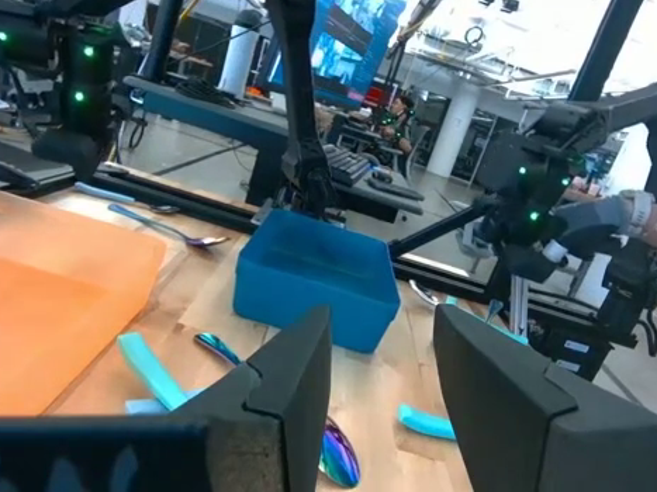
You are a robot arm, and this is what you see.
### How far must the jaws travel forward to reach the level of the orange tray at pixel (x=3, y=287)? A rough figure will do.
28 cm in the pointing direction.

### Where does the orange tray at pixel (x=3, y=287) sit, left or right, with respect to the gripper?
It's left for the orange tray at pixel (x=3, y=287).

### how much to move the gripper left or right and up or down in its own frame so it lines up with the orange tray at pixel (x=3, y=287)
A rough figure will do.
Shift 32 cm to the left and 13 cm down.

